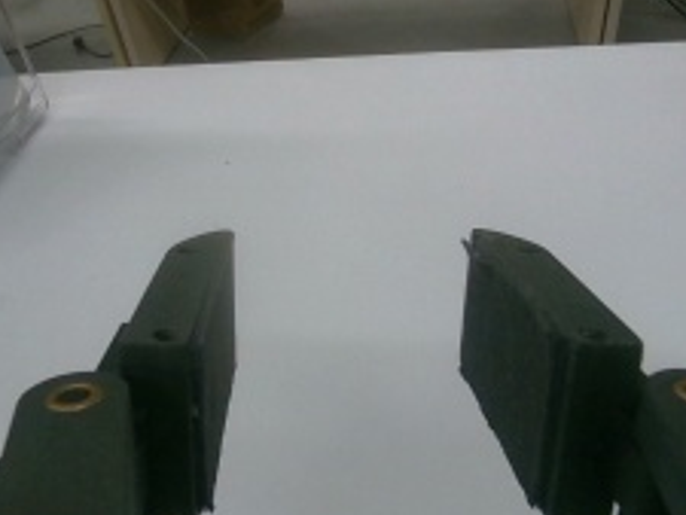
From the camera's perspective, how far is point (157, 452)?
7.5 centimetres

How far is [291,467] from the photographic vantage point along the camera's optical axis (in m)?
0.21

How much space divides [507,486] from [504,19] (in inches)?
73.04

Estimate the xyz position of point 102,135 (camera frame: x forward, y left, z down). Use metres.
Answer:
(0.376, 0.141, -0.071)

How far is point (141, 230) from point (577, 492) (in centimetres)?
26.5

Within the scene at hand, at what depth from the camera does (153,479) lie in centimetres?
7.6

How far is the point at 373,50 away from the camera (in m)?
1.82

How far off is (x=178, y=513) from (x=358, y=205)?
0.24 meters

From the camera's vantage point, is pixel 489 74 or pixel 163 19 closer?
pixel 489 74

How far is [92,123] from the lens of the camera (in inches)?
15.23

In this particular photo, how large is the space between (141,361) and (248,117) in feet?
1.04

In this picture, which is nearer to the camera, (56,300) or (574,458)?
(574,458)

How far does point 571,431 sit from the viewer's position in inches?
2.94

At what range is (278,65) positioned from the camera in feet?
1.36

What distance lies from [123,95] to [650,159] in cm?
30.1

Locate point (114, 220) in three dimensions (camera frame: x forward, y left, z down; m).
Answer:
(0.317, 0.112, -0.018)

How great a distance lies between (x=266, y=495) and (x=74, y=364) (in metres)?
0.10

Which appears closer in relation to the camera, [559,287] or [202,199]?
[559,287]

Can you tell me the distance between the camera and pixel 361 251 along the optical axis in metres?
0.28

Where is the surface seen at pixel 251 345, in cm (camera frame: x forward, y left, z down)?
(25.3, 3.6, 3.4)

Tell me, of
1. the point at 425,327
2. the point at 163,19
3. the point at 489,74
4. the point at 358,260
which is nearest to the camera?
the point at 425,327

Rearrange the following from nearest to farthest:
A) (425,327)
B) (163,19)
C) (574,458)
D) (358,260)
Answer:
(574,458) → (425,327) → (358,260) → (163,19)

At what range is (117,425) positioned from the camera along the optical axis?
0.213 feet
